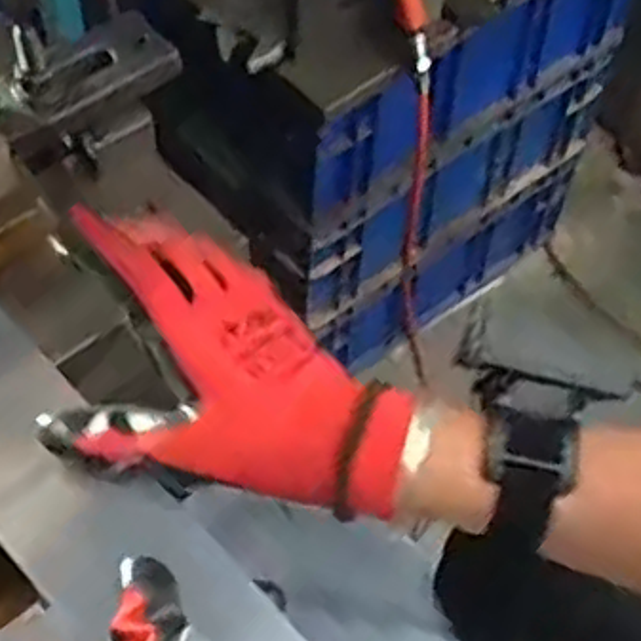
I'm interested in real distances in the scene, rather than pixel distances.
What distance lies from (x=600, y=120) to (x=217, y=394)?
1.346 metres

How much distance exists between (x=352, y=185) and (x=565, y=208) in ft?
2.070

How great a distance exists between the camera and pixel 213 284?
445 mm

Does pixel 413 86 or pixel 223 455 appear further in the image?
pixel 413 86

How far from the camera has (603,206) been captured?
1585 mm

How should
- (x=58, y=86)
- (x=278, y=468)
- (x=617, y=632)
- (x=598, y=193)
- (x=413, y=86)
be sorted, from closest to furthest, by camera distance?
1. (x=278, y=468)
2. (x=617, y=632)
3. (x=58, y=86)
4. (x=413, y=86)
5. (x=598, y=193)

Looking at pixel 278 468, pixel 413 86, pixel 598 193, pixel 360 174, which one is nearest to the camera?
pixel 278 468

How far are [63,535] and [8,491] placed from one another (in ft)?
0.102

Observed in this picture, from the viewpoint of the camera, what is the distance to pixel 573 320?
1.430m

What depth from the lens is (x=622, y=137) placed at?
1616mm

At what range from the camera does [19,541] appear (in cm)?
42.4

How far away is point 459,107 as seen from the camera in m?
1.118

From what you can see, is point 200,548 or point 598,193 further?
point 598,193

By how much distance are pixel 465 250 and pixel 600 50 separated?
0.898ft

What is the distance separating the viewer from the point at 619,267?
5.052 feet

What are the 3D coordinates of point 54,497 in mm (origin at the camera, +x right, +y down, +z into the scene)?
(-108, 72, 434)

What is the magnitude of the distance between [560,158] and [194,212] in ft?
2.871

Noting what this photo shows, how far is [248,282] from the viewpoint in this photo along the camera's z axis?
468 millimetres

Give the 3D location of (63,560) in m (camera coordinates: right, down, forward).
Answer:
(-0.101, 0.095, 0.420)

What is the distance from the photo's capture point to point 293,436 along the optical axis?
406 mm

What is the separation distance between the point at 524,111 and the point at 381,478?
0.907 meters

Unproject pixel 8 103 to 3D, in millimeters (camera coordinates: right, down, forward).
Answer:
(-165, -113, 596)
